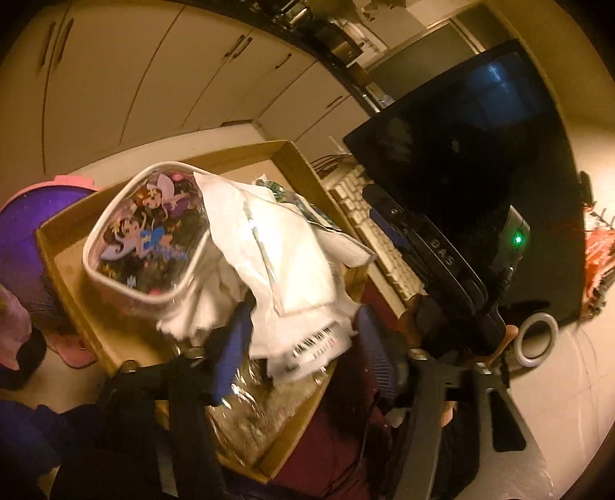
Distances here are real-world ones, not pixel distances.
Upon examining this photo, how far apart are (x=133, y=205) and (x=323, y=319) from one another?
5.73 inches

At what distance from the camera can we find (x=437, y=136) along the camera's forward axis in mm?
339

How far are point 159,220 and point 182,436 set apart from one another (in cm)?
10.7

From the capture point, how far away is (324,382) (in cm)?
17.1

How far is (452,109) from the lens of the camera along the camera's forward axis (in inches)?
11.67

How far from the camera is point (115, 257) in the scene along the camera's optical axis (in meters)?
0.089

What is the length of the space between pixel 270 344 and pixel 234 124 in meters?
1.679

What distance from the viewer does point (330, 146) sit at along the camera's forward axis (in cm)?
152.7

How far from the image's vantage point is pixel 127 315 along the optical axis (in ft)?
0.385

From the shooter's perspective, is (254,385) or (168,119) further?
(168,119)

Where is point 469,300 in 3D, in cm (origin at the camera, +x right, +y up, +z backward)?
(10.8, -3.1, -12.6)

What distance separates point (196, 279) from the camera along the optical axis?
113mm

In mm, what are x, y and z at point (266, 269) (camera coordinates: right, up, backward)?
(-21, -10, -130)

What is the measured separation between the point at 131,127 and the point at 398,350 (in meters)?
1.121

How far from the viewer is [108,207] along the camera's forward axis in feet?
0.323

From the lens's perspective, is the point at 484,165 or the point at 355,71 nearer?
the point at 484,165

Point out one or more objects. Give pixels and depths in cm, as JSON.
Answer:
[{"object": "dark monitor", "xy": [461, 154], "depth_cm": 33.5}, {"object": "cardboard box", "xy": [292, 162], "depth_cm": 30.2}, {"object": "white plastic bag", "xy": [285, 254], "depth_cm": 14.7}]

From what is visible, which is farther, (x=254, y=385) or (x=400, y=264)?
(x=400, y=264)
